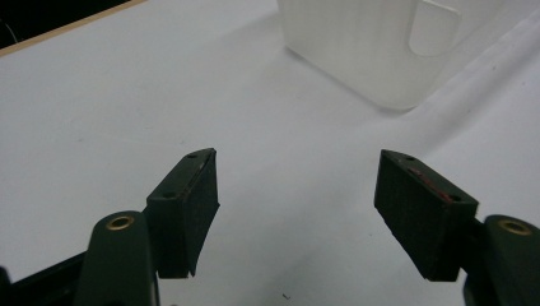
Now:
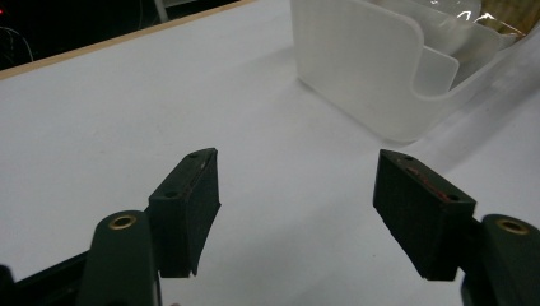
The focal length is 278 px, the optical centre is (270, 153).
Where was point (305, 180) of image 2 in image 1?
[296, 157]
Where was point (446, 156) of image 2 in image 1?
[448, 122]
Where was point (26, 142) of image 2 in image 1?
[0, 136]
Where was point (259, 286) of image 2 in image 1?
[250, 273]
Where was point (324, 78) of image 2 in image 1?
[312, 44]
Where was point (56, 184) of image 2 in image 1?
[35, 178]
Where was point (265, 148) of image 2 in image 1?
[253, 126]
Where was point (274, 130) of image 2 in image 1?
[262, 106]
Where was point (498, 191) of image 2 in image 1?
[505, 157]
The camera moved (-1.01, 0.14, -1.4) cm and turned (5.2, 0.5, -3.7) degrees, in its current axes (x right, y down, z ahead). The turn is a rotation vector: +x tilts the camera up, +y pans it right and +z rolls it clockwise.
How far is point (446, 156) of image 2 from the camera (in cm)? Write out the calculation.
In image 1: (448, 122)
Lens distortion: small
With the camera's turn undone = (448, 122) rotated by (-5.2, -0.5, 3.7) degrees = (445, 159)
Shift in y = 159 - 156 = 3 px, too small to triangulate
Estimated depth ~ 20.2 cm
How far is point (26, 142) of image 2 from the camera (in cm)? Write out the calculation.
In image 1: (0, 136)
Lens distortion: small
With the camera's turn undone = (0, 136) rotated by (-5.2, -0.5, 3.7) degrees = (-3, 144)
Shift in x = -3 - 26 = -29 px
Pixels from centre = -3 - 270 = -273 px
Depth = (focal length * move right - pixels from centre * move ahead) / shift = (278 * (-1.01) - (-273) * (-1.4)) / (-29) = (-280.78 - 382.2) / (-29) = -662.98 / (-29) = 22.9 cm
